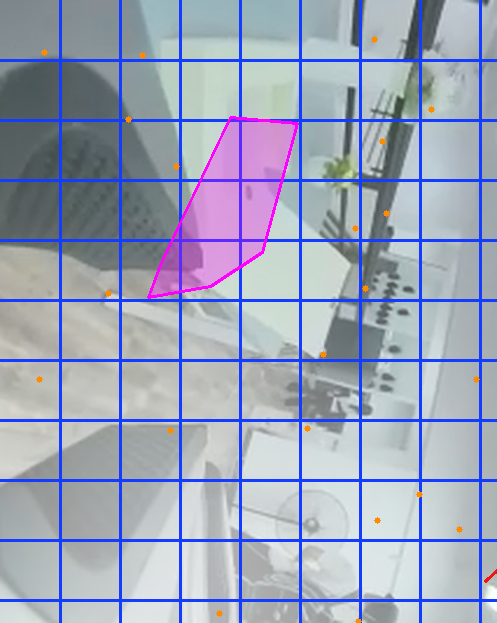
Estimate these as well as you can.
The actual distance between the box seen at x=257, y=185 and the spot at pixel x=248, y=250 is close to 0.17m.
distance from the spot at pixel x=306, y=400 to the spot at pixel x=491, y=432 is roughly 2.43m
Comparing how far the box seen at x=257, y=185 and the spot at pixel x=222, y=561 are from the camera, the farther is the box seen at x=257, y=185.
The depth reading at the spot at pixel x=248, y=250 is 0.64m.
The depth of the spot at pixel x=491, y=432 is 3.23m.
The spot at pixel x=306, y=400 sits 4.60m from the camera.
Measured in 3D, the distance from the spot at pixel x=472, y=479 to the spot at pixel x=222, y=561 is 4.25m.
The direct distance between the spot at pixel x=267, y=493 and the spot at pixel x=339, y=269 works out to 3.57m.
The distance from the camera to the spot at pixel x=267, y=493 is 3.69m.
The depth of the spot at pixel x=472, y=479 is 3.13m.
